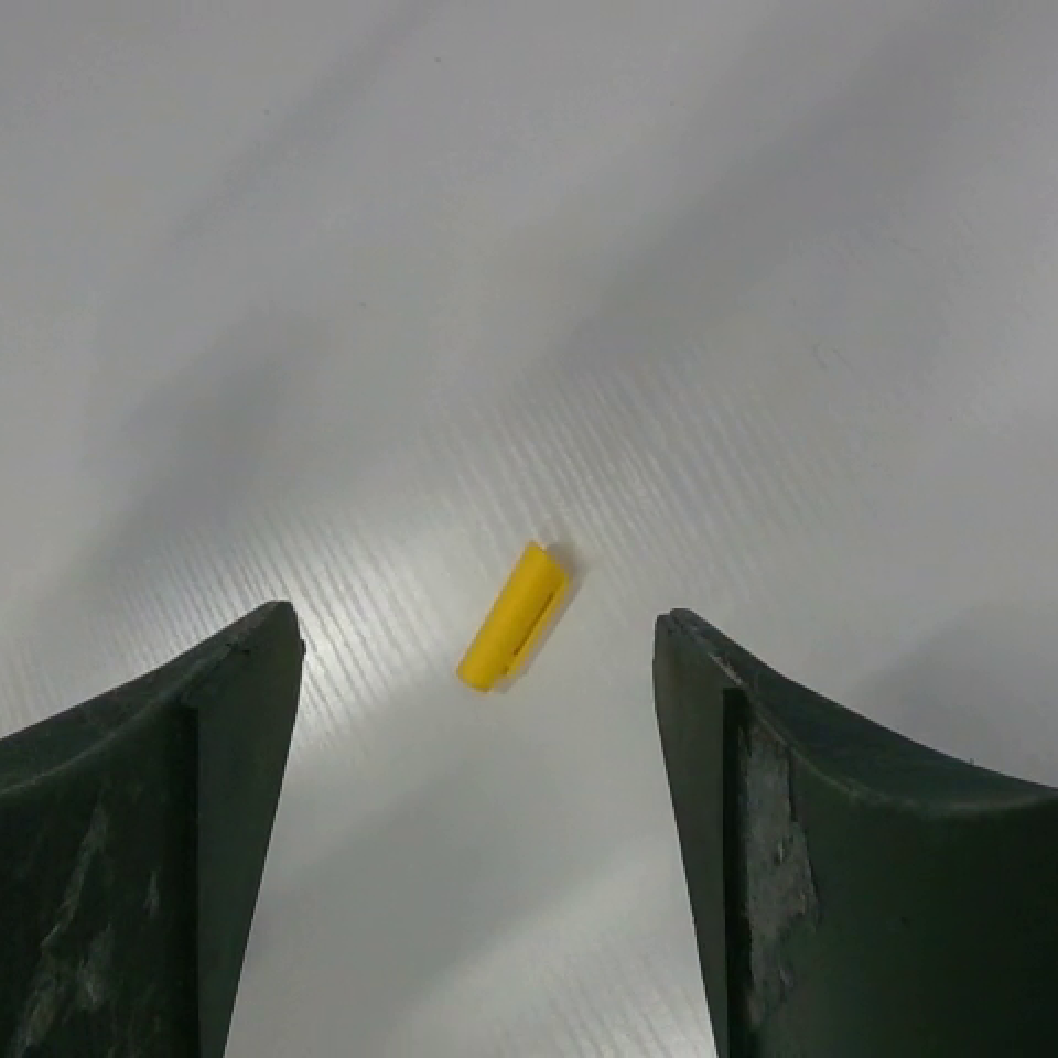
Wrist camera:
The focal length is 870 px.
- How wide is the small yellow pen cap located at (x=534, y=589), for grasping purposes in millimetres? Tell me briefly.
- The small yellow pen cap located at (x=534, y=589): about 14 millimetres.
- Longest visible extent of the small yellow pen cap located at (x=534, y=589) in millimetres? Tell me briefly.
- around 41 millimetres
